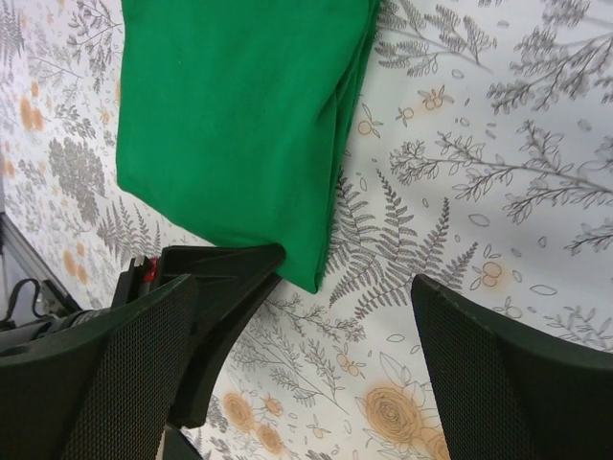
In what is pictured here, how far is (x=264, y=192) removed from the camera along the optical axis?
0.247 m

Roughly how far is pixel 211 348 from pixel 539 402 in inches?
8.18

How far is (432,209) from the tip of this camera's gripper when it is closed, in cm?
9.8

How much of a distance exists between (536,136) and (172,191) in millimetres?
248

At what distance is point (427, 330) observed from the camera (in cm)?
13.0

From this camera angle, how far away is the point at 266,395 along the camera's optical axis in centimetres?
32.9

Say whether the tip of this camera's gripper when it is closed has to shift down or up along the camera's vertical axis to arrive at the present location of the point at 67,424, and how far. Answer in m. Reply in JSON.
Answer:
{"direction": "down", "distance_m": 0.017}

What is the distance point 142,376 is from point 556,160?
0.186 metres

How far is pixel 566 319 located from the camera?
0.587 feet

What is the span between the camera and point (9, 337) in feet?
0.757

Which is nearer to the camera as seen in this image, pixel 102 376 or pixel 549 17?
pixel 102 376

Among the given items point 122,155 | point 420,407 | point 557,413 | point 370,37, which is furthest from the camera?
point 122,155

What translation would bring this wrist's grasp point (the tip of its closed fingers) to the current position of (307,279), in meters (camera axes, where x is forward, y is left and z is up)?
(0.106, -0.002, -0.011)

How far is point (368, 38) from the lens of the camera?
20.6 centimetres

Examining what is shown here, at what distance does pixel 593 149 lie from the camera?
0.526 feet

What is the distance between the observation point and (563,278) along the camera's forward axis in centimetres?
17.6

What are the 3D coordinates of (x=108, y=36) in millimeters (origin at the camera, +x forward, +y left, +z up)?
(366, 195, 194)

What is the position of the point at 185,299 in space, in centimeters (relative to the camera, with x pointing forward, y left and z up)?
(13.5, 4.4, -2.3)

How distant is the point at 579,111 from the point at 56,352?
203 mm

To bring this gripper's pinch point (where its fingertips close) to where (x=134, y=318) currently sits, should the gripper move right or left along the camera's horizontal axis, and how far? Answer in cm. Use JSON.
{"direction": "left", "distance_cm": 4.4}

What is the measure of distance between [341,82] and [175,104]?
0.147 m

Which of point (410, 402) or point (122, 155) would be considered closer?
point (410, 402)

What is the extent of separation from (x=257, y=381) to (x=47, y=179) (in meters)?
0.435

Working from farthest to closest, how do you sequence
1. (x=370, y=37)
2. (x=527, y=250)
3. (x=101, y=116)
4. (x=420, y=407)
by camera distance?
(x=101, y=116), (x=420, y=407), (x=370, y=37), (x=527, y=250)

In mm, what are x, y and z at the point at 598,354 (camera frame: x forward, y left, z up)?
(73, -57, -23)

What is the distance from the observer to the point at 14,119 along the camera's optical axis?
562 mm

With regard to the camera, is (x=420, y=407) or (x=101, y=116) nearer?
(x=420, y=407)
